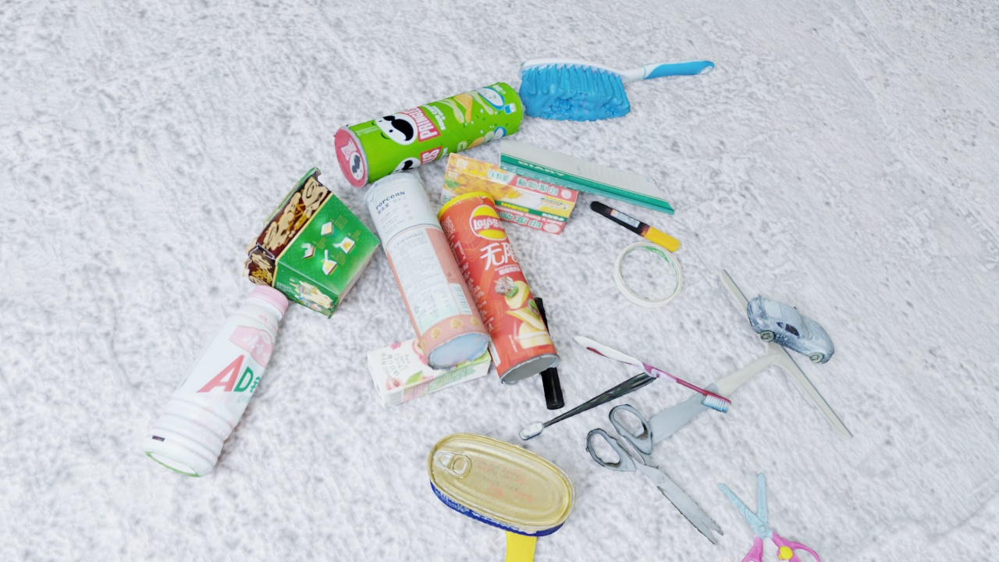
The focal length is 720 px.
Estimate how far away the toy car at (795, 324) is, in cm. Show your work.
Edges: (746, 309), (834, 347)
Physical size ≈ 11.4 cm
Size in pixels = √((834 - 746)² + (347 - 309)²) = 96 px
Distance from the camera = focal length × physical size / size in pixels = 720 × 11.4 / 96 = 85.5 cm
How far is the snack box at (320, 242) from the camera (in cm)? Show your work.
Edges: (320, 172), (247, 277)
Physical size ≈ 13.7 cm
Size in pixels = √((320 - 247)² + (277 - 172)²) = 128 px
Distance from the camera = focal length × physical size / size in pixels = 720 × 13.7 / 128 = 77.1 cm
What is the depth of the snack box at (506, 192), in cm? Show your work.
Edges: (444, 176), (571, 213)
Physical size ≈ 15.9 cm
Size in pixels = √((571 - 444)² + (213 - 176)²) = 132 px
Distance from the camera = focal length × physical size / size in pixels = 720 × 15.9 / 132 = 86.7 cm
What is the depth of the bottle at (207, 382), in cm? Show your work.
Edges: (269, 286), (171, 468)
Physical size ≈ 20.6 cm
Size in pixels = √((269 - 171)² + (468 - 286)²) = 207 px
Distance from the camera = focal length × physical size / size in pixels = 720 × 20.6 / 207 = 71.7 cm
